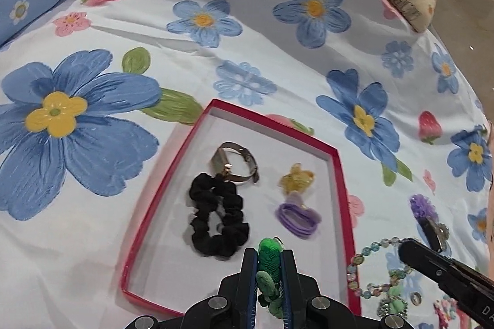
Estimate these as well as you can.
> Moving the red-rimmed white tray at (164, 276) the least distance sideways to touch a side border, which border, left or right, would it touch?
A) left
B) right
A) left
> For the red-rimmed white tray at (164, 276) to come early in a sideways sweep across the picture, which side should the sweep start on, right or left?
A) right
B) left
B) left
